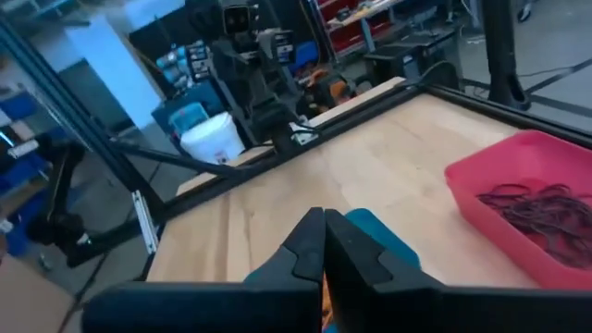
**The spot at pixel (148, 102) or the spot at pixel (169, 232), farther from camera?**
Seen from the camera, of the spot at pixel (148, 102) and the spot at pixel (169, 232) the further one is the spot at pixel (148, 102).

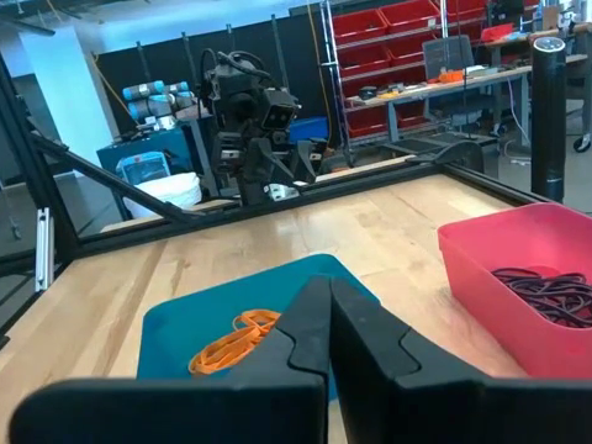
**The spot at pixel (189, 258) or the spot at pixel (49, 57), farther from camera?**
Seen from the camera, of the spot at pixel (189, 258) and the spot at pixel (49, 57) the further one is the spot at pixel (49, 57).

